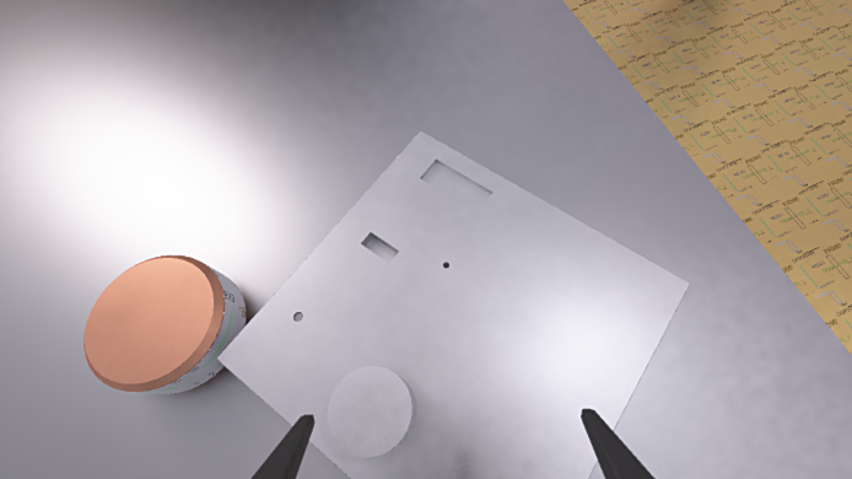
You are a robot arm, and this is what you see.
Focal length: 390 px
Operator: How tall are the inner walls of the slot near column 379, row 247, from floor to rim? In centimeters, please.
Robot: 0.8
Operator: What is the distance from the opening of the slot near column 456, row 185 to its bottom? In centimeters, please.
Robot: 0.3
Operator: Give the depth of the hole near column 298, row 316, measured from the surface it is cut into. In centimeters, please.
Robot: 0.3
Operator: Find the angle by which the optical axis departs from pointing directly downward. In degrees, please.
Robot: 25
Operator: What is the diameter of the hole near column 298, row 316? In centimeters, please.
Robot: 0.6
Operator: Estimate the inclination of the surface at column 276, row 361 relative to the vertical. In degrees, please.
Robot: 90
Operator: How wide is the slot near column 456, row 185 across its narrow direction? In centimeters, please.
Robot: 1.9
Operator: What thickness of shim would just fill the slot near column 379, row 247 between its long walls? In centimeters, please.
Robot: 1.1
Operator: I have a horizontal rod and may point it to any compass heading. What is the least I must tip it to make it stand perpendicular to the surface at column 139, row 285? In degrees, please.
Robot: 90
